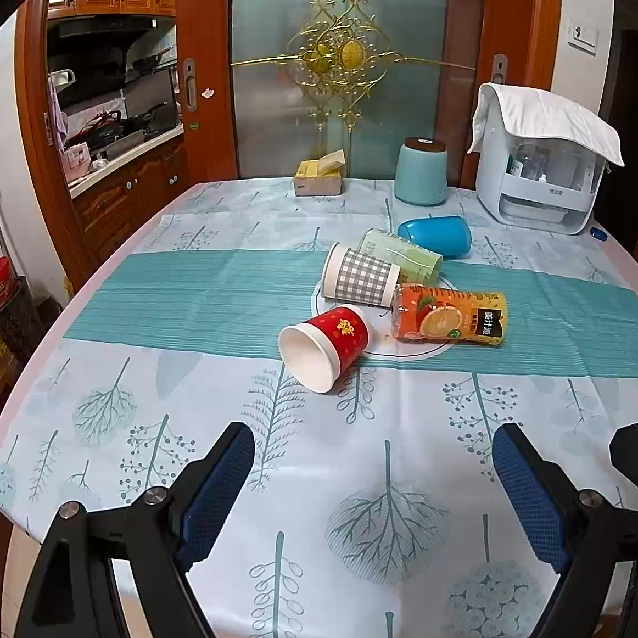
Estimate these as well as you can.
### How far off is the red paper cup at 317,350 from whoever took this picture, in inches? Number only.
12.7

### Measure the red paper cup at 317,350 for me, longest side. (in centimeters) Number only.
9.2

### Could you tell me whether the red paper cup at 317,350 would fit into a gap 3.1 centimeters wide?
no

